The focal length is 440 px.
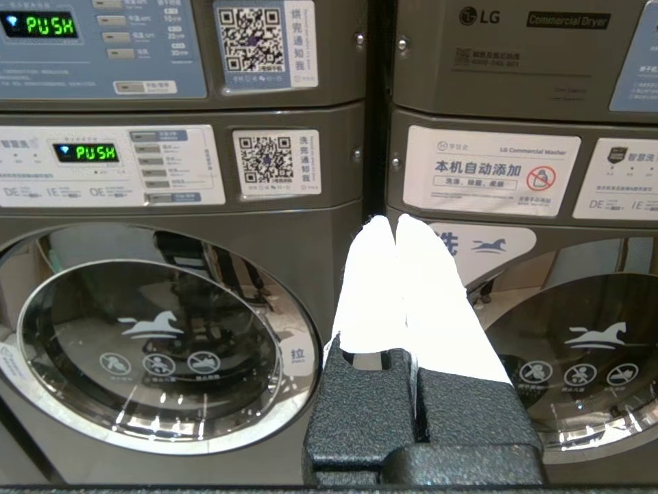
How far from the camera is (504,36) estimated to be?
1.419 ft

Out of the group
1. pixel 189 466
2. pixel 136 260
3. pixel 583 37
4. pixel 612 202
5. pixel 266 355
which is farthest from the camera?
pixel 189 466

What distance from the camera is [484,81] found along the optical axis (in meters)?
0.461

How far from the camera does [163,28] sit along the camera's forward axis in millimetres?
458

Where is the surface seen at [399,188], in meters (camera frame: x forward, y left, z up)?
(0.568, -0.090, 0.075)

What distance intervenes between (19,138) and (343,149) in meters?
0.369

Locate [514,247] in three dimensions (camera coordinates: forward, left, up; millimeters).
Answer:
(578, -244, 0)

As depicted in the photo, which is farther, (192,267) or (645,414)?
(645,414)

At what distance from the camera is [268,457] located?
95.1cm

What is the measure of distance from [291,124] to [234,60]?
0.296ft

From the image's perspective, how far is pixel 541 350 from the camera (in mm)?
712

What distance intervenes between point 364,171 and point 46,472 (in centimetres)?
107.9

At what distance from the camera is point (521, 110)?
0.473 metres

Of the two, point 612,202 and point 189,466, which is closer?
point 612,202

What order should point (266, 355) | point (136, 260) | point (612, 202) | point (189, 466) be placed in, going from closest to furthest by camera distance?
point (612, 202), point (136, 260), point (266, 355), point (189, 466)

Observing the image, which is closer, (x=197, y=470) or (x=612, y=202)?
(x=612, y=202)

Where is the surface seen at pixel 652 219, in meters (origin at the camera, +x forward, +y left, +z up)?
(0.535, -0.404, 0.034)

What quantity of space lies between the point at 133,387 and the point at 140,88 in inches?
21.78

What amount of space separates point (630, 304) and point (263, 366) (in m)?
0.602

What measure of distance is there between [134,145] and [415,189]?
334 mm

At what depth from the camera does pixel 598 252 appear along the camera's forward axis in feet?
1.900

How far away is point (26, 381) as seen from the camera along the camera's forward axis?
31.38 inches

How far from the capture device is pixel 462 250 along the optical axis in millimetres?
591
